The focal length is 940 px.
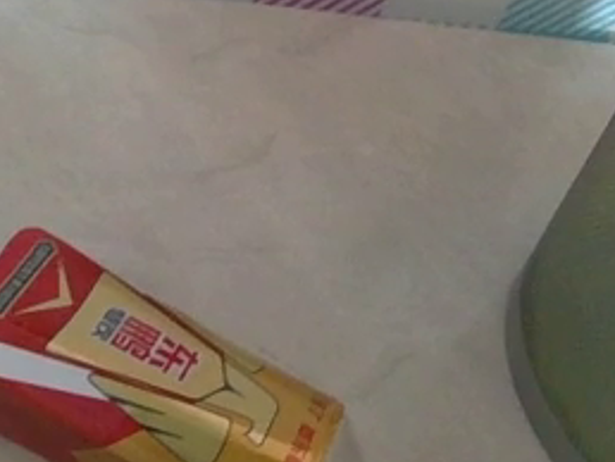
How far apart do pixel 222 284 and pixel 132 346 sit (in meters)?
0.12

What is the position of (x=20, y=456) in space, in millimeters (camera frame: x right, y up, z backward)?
(-109, -85, -349)

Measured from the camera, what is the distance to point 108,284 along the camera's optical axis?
1.086 feet

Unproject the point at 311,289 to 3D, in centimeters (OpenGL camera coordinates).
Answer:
(0.1, -2.7, -44.3)

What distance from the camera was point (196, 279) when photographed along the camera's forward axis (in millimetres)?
428

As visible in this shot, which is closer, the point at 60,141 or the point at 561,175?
the point at 60,141

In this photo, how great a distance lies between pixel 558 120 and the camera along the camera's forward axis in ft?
1.92

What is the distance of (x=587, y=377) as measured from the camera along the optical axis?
15.49 inches

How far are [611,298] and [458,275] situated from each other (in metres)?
0.11

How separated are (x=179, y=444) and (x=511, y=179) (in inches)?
11.47

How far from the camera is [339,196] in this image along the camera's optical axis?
0.49 meters

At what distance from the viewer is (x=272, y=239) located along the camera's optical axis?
45.7 cm

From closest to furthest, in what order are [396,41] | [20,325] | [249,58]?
[20,325] < [249,58] < [396,41]

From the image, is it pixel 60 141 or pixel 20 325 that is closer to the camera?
pixel 20 325

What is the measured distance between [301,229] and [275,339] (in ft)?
0.22

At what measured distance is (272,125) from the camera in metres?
0.51

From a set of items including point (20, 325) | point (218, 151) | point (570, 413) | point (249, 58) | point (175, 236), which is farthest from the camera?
point (249, 58)

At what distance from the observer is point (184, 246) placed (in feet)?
1.44

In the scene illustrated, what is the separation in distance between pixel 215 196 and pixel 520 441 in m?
0.18

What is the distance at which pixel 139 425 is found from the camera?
0.31m

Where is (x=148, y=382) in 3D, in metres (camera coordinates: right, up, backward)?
(-0.054, -0.051, -0.313)

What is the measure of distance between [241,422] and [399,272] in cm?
17.2

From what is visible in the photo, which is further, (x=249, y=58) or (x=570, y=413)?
(x=249, y=58)
